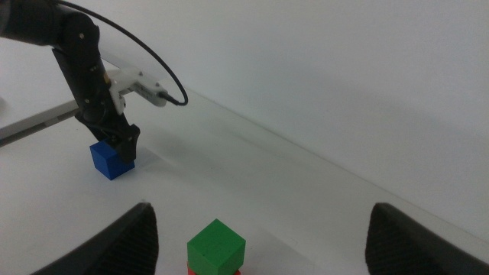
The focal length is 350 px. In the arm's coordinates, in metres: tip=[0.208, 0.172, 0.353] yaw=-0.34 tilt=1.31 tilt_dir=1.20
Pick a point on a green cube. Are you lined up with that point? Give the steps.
Green cube: pixel (216, 246)
Going straight down, the gripper lands: below the picture
Offset right in the picture ≈ -0.016 m
Offset up in the picture ≈ 0.176 m
Picture right, in the arm's axes = (cos(yaw), sin(yaw)) = (cos(-0.34), sin(-0.34)) = (0.943, -0.333)
Picture up, in the arm's axes = (-sin(yaw), cos(yaw)) = (0.333, 0.943)
Move = offset right × picture right + offset up × picture up = -0.016 × (0.943, -0.333) + 0.176 × (0.333, 0.943) = (0.044, 0.171) m
New position = tip + move = (0.208, 0.172) + (0.044, 0.171) = (0.252, 0.343) m
Distance to move = √(0.044² + 0.171²) = 0.177 m
Lined up (within 0.02 m)? 0.177 ≥ 0.02, so no
